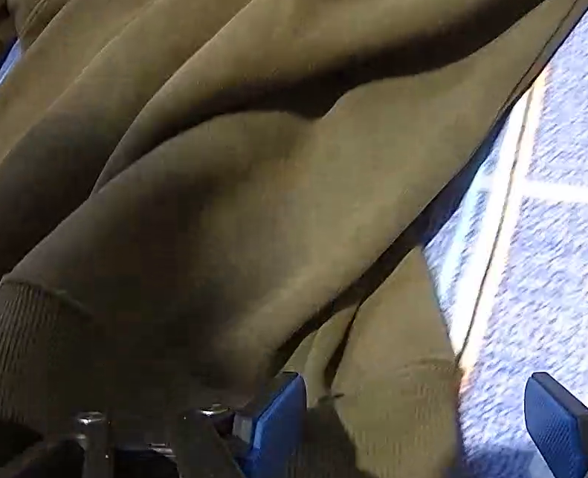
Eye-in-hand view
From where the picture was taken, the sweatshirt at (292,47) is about 0.246 meters away.
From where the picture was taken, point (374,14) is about 0.245 meters away.
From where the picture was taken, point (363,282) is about 0.212 meters away.
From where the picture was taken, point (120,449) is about 0.087 meters away.
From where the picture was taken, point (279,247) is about 0.217 meters away.
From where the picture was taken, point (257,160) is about 0.235 meters away.
